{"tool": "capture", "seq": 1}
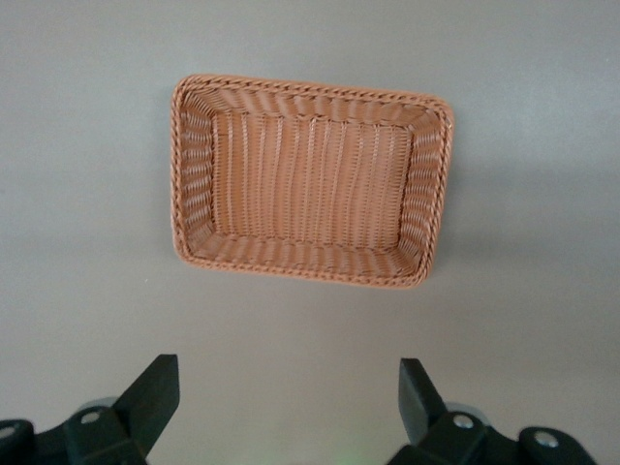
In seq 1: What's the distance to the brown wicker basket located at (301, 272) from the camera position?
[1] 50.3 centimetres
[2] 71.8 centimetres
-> 1
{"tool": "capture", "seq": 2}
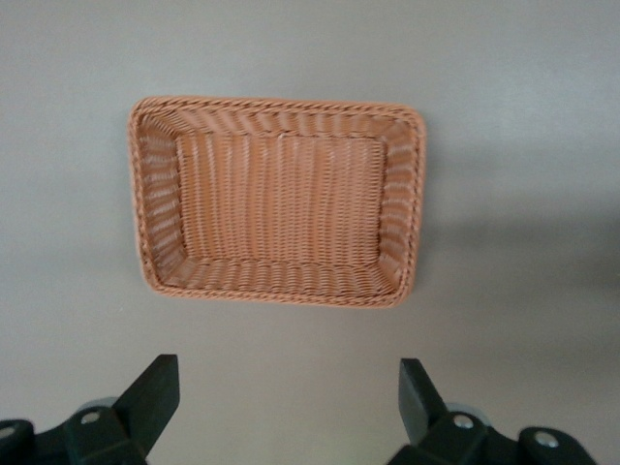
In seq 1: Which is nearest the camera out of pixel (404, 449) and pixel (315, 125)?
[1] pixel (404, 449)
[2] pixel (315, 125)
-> 1
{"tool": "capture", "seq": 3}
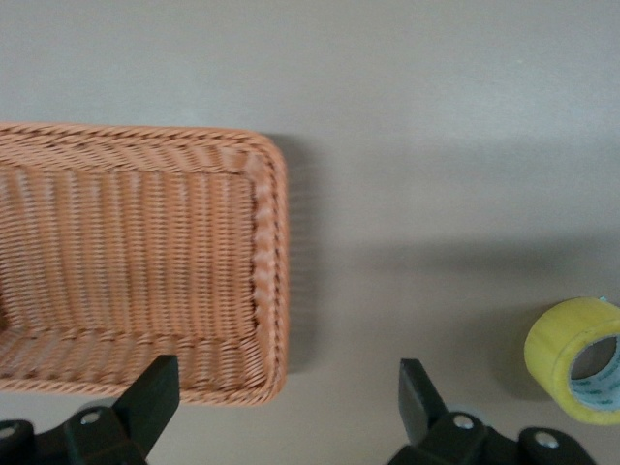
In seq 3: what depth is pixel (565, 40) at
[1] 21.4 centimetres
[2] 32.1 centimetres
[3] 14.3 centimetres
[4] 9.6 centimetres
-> 2
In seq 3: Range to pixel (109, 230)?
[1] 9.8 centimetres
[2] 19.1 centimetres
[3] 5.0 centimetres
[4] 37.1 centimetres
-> 4
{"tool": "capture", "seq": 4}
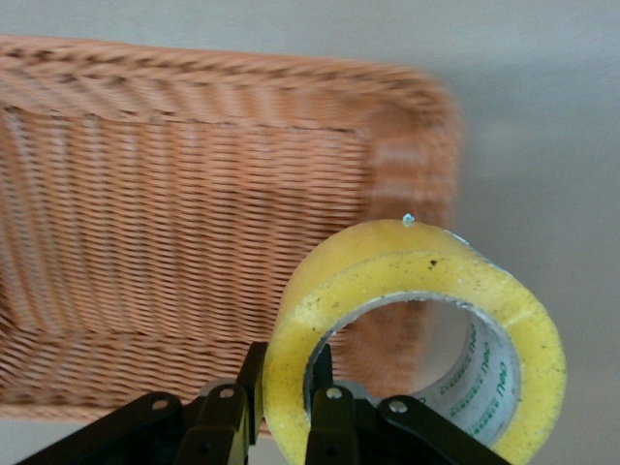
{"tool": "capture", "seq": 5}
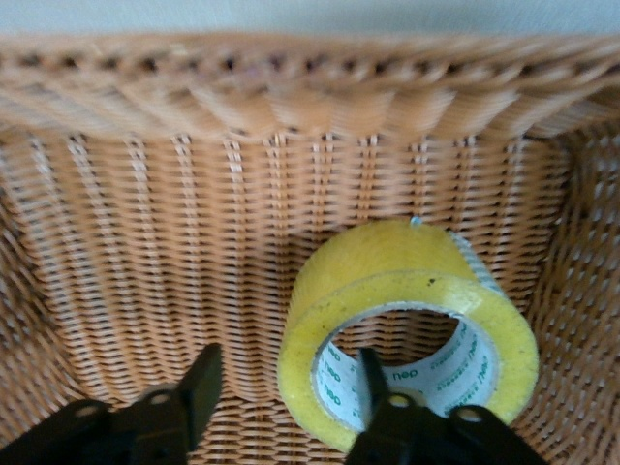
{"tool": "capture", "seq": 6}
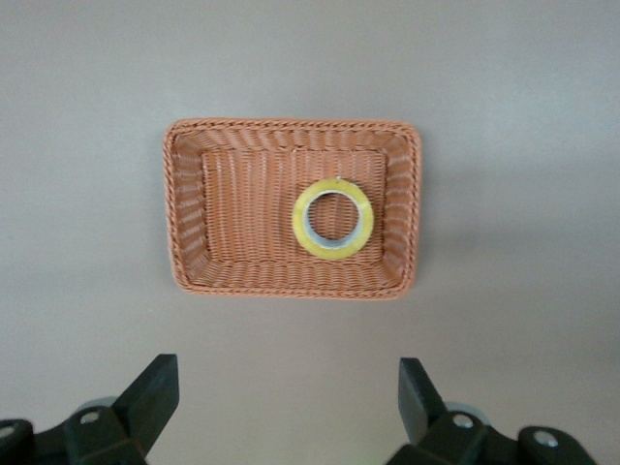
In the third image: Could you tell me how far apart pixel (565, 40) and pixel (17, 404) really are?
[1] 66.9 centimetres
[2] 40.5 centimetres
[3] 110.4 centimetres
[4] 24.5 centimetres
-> 1
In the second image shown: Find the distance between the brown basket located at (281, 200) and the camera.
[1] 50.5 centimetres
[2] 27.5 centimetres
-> 1
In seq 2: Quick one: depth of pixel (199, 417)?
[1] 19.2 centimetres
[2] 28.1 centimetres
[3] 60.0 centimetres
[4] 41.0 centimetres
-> 3
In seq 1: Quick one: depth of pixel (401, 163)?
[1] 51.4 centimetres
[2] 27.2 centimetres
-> 1
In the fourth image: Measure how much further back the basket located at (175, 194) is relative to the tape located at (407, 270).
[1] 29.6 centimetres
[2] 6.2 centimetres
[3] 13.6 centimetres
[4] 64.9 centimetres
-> 3
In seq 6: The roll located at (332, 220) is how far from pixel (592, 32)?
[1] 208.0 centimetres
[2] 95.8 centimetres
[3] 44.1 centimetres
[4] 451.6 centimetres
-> 3
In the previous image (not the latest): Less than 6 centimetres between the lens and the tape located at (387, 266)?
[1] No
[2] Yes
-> 1
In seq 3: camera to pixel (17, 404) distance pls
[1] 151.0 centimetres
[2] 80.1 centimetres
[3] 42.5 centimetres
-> 3
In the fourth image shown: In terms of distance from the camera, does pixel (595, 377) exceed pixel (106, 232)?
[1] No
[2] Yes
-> 2
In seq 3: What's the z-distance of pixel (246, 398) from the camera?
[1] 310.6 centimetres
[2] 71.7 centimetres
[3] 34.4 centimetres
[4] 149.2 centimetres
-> 3
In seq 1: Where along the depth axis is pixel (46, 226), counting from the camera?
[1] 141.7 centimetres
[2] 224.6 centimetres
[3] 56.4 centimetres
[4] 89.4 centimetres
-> 3
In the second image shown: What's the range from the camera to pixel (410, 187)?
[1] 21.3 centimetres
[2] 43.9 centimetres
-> 2
